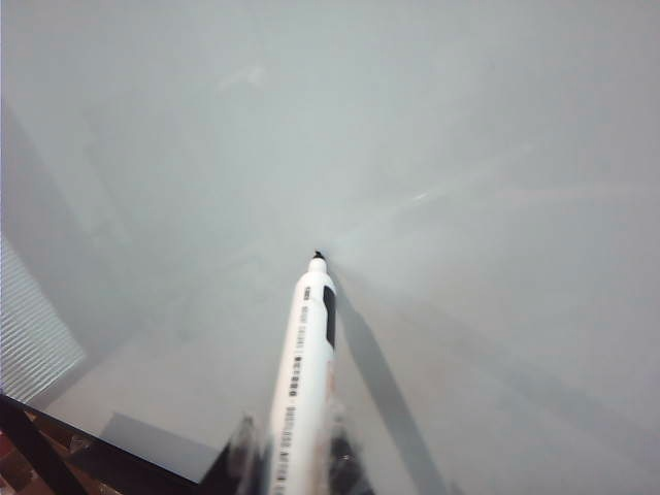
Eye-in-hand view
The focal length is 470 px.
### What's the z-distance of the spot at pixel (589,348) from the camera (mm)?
Around 143 millimeters.

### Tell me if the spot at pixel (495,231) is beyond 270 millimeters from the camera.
No.

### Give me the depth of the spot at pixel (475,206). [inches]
Around 5.6 inches.

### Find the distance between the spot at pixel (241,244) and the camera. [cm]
Around 21.8 centimeters.

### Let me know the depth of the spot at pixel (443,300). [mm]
Around 165 millimeters.

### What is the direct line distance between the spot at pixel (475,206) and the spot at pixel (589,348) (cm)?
Around 5.5 centimeters.

